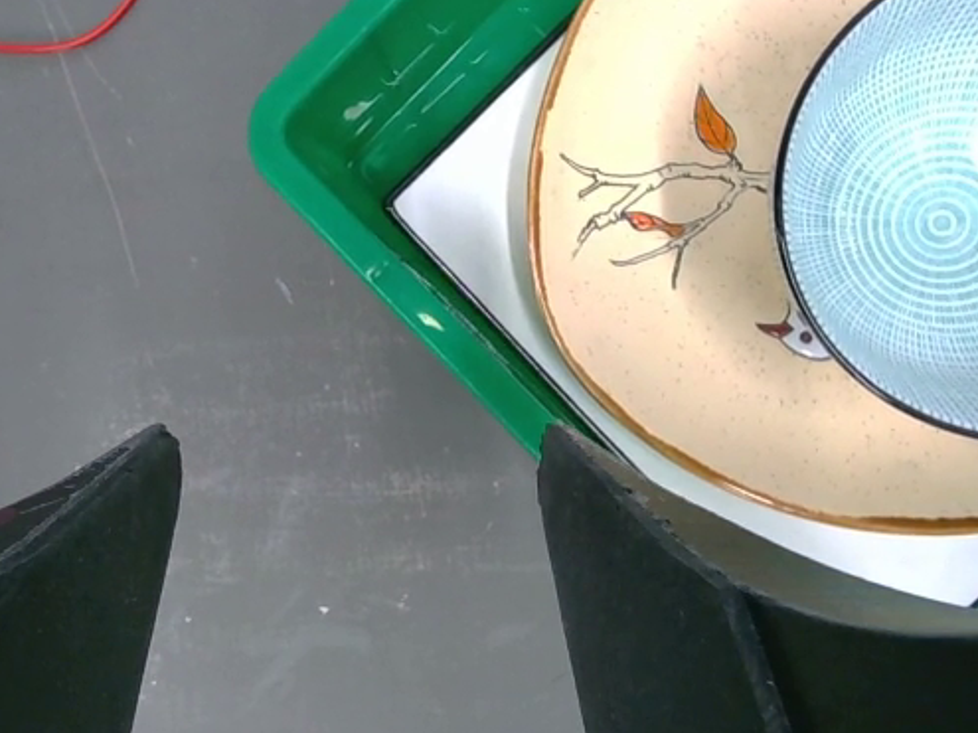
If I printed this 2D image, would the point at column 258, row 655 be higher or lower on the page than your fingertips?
lower
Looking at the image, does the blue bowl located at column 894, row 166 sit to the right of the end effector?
yes
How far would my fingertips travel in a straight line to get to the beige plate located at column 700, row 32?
roughly 173 mm
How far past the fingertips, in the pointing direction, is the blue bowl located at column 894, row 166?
roughly 87 mm
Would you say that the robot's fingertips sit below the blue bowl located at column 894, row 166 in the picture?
yes
